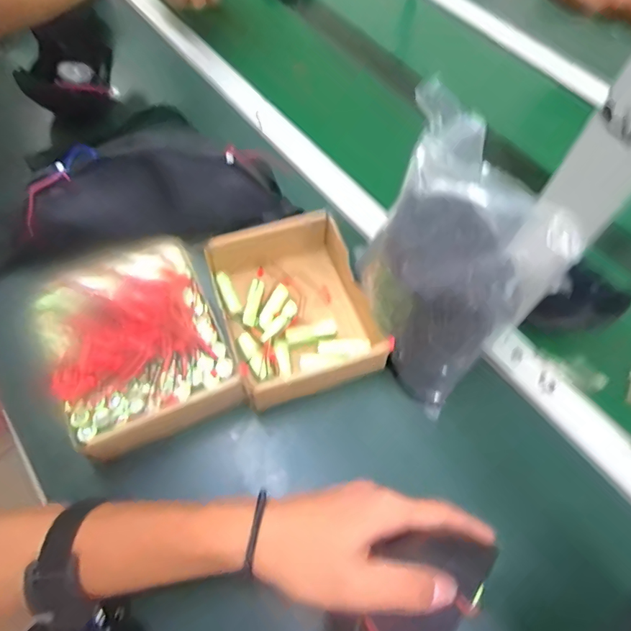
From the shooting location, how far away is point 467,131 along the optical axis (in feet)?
1.06

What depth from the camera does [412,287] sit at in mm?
346

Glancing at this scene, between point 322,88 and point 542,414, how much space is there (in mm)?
589

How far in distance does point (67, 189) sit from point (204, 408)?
27.7cm

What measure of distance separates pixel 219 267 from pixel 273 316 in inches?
3.11

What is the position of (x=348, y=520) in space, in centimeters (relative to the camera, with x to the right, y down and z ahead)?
(2.1, 13.0, 28.9)

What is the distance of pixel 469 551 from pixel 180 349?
258 mm

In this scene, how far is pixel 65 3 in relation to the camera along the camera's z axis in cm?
53.5

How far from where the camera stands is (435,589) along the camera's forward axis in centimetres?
26.5

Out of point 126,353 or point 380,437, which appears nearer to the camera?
point 126,353

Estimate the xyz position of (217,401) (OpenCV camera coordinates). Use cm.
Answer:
(-8.2, 7.2, 38.0)

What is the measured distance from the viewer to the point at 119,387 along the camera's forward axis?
364 mm

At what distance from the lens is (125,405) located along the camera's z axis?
36.0 cm

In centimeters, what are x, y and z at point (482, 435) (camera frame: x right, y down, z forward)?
(16.9, 12.2, 45.9)

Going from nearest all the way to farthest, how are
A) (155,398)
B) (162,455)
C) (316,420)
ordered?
(155,398) < (162,455) < (316,420)

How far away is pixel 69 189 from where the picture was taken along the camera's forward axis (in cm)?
46.7

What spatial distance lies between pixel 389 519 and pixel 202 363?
7.42 inches

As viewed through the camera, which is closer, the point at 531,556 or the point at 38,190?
the point at 531,556

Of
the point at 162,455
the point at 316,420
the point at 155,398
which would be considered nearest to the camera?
the point at 155,398

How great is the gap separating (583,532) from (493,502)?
7.6 cm

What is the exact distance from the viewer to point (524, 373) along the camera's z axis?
45.1cm

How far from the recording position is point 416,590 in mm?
260
